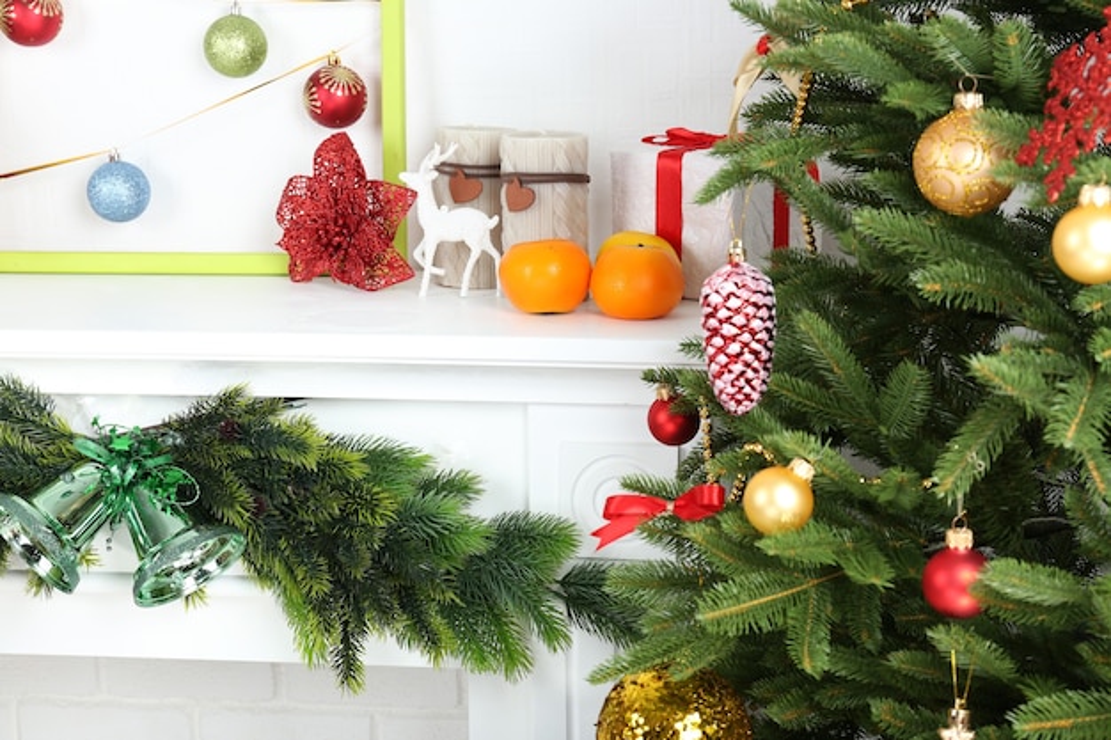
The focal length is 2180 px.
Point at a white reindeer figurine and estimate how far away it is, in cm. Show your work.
Location: (448, 224)
Edge pixels: (421, 160), (465, 295)
Size in pixels = √((465 − 421)² + (295 − 160)²) = 142 px
Real size ≈ 12.0 cm
Depth = focal length × real size / size in pixels = 2180 × 12.0 / 142 = 184.2 cm
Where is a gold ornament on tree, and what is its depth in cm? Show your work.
Location: (961, 160)
Edge pixels: (957, 93), (964, 215)
Size in pixels = √((964 − 957)² + (215 − 93)²) = 122 px
Real size ≈ 7.6 cm
Depth = focal length × real size / size in pixels = 2180 × 7.6 / 122 = 135.8 cm
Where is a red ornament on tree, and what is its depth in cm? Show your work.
Location: (739, 332)
Edge pixels: (737, 244), (740, 412)
Size in pixels = √((740 − 737)² + (412 − 244)²) = 168 px
Real size ≈ 11.4 cm
Depth = focal length × real size / size in pixels = 2180 × 11.4 / 168 = 147.9 cm
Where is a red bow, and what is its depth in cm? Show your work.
Location: (653, 506)
Edge pixels: (591, 533), (724, 494)
Size in pixels = √((724 − 591)² + (533 − 494)²) = 139 px
Real size ≈ 9.8 cm
Depth = focal length × real size / size in pixels = 2180 × 9.8 / 139 = 153.7 cm
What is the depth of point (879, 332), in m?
1.503
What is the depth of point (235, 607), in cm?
176.8
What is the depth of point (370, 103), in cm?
196.7
